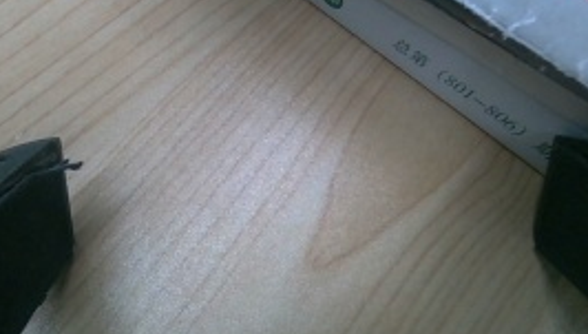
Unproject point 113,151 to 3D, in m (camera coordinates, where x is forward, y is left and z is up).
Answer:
(0.103, 0.040, 0.003)

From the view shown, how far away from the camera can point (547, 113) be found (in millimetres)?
89

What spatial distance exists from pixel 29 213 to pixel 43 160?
10 millimetres

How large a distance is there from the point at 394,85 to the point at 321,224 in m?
0.038

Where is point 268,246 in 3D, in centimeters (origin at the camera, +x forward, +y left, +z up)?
(10.0, 0.5, -1.6)

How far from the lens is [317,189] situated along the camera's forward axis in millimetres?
105

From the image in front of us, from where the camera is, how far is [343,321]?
0.097 meters

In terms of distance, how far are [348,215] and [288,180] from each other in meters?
0.015

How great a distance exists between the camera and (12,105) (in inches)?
4.09

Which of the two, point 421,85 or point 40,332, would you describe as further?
point 421,85

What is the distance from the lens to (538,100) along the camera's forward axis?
88 mm

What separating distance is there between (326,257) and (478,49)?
0.165ft

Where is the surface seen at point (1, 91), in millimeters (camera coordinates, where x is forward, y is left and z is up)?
(105, 68, 17)

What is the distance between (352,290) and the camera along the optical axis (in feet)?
0.324

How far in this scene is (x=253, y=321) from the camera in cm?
9.5

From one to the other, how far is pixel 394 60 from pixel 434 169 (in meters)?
0.027

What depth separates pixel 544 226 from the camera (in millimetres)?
90

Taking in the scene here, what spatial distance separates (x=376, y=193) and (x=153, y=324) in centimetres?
5.3

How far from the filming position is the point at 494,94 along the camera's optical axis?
0.328 ft
